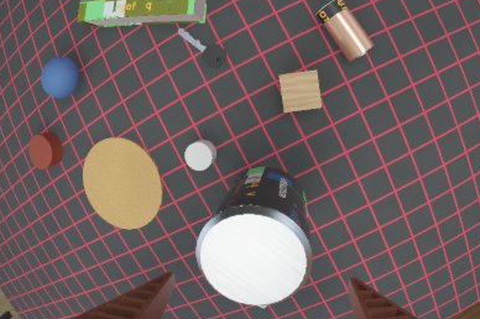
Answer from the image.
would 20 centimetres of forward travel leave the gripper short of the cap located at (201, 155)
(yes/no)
no

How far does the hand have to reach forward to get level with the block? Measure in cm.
13.3

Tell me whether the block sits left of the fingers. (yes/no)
no

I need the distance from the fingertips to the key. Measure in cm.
20.9

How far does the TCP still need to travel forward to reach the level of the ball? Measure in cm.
13.1

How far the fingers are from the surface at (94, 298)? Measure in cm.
33.6

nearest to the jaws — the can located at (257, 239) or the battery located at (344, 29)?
can

